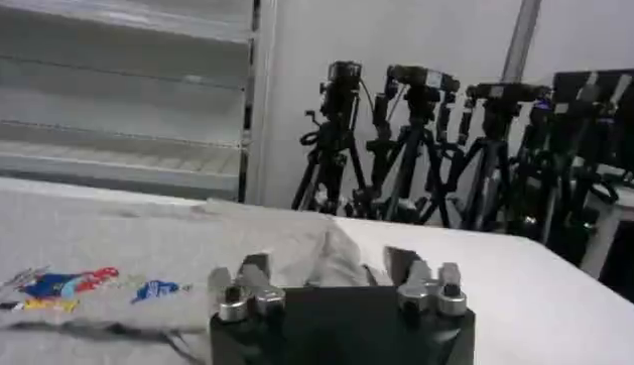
Operator: distance from camera to the spot at (x=266, y=221)? Roughly is fine. Tell me briefly.
Robot: Approximately 0.44 m.
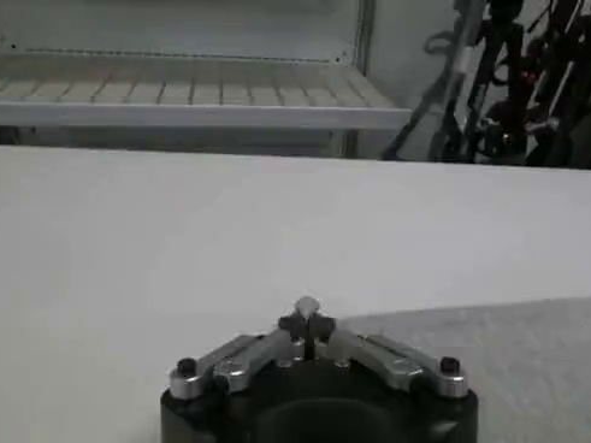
Operator: distance from camera to the spot at (x=48, y=311)? Roughly is fine. Tell me briefly.
Robot: Approximately 0.22 m.
